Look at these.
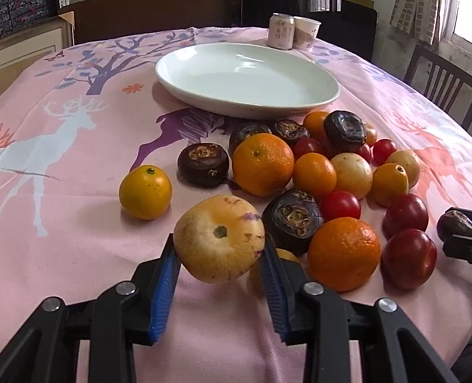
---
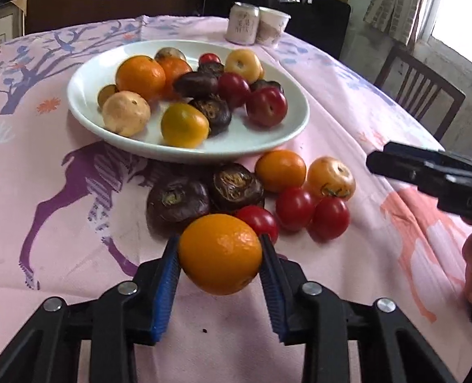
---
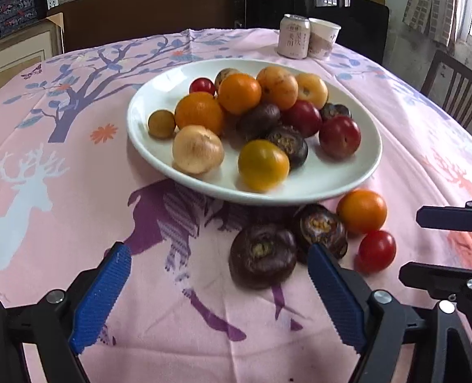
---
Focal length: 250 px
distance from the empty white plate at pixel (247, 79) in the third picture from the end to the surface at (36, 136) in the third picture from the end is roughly 30.3 cm
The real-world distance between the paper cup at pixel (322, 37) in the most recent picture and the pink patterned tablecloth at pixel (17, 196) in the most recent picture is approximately 57.4 cm.
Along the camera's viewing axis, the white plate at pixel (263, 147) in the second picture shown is 18.1 cm out.
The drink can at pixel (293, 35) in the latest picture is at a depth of 42.7 cm.
